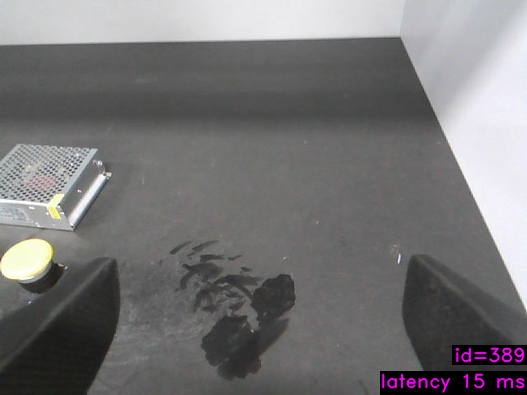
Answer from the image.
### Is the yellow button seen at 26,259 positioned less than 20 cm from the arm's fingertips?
No.

